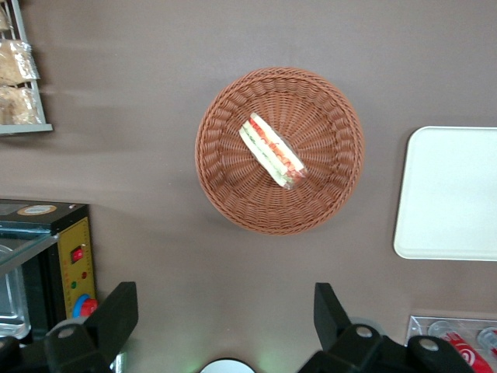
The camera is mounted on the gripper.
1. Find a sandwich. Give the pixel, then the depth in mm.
(271, 151), 486 mm
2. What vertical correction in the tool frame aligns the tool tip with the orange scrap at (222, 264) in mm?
No orange scrap visible
